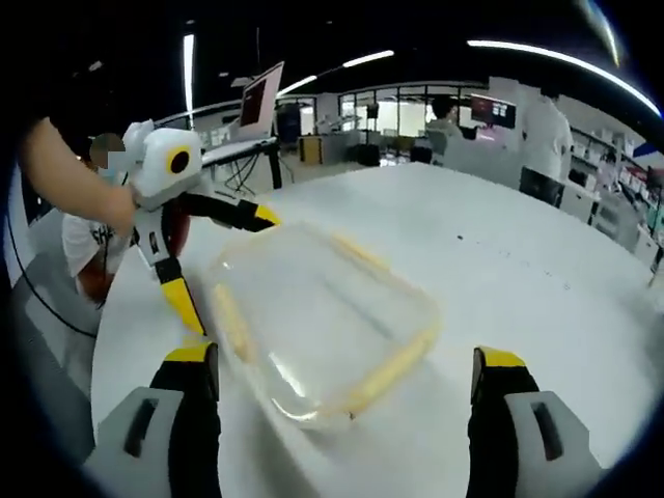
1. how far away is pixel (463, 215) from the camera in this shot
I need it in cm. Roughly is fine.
Approximately 41 centimetres
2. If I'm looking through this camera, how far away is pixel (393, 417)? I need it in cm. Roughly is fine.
Approximately 12 centimetres
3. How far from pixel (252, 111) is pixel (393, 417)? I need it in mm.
Approximately 843 millimetres
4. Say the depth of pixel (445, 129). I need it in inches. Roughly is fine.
Approximately 69 inches
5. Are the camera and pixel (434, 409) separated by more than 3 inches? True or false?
True
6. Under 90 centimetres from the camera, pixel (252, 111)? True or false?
True
